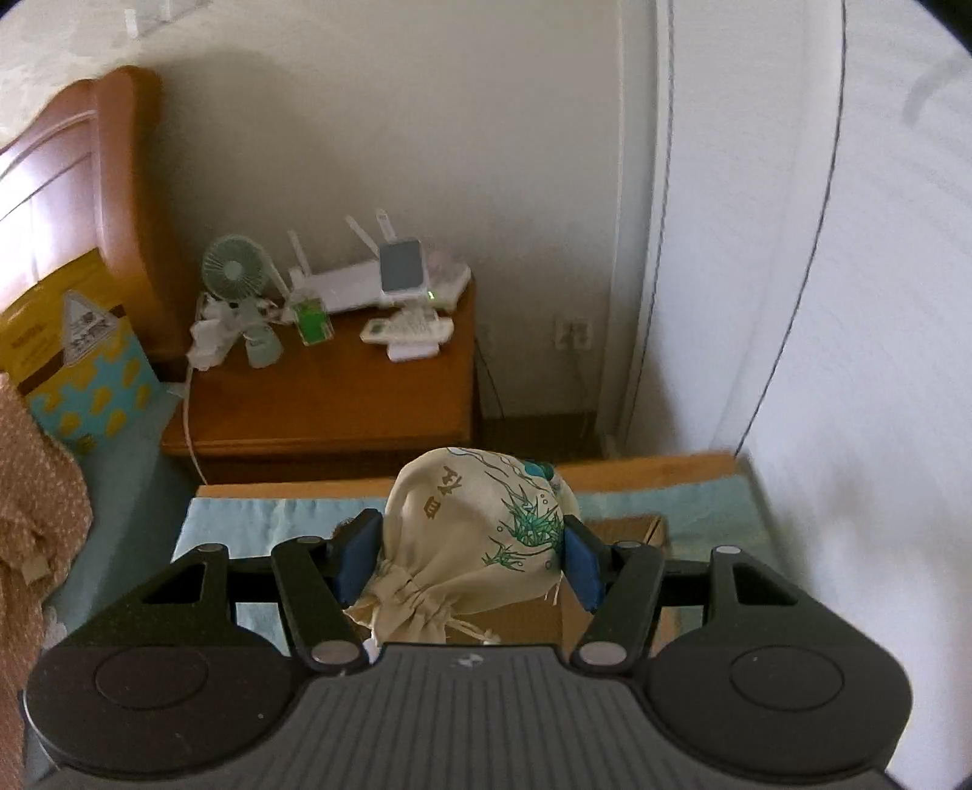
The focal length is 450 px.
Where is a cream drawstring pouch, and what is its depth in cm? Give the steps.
Location: (474, 522)
Opposite edges: (383, 526), (551, 587)
Size in the image = sqrt((551 - 383)^2 + (587 - 526)^2) = 179 px
Real size ≈ 5.3 cm
Distance = focal length * real size / size in the image = 450 * 5.3 / 179 = 13.3 cm
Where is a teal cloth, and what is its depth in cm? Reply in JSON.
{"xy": [710, 514], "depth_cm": 35.1}
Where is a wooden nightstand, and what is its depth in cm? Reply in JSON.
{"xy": [335, 409], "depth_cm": 58.6}
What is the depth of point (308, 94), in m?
0.588
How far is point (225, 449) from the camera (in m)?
0.568
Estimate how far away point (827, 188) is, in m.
0.222
